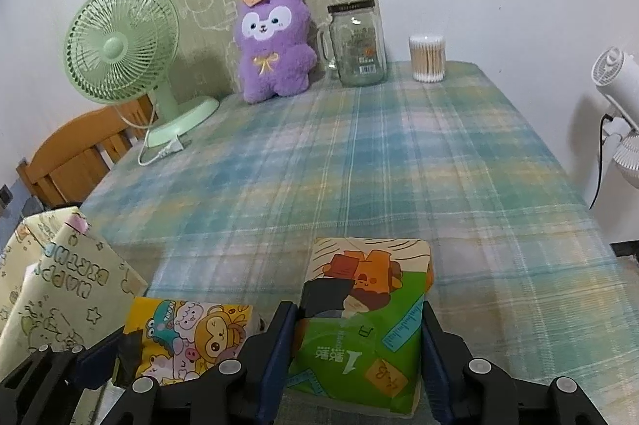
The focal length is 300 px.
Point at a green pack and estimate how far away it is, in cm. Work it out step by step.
Pixel: (357, 339)
Opposite edges: (302, 315), (420, 329)
Size in pixels = √((420 − 302)² + (329 − 315)²) = 119 px
Physical size ≈ 4.3 cm
Distance from the camera = focal length × physical size ÷ size in pixels = 300 × 4.3 ÷ 119 = 10.8 cm
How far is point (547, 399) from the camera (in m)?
0.06
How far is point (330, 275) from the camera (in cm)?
11.9
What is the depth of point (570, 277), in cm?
15.9
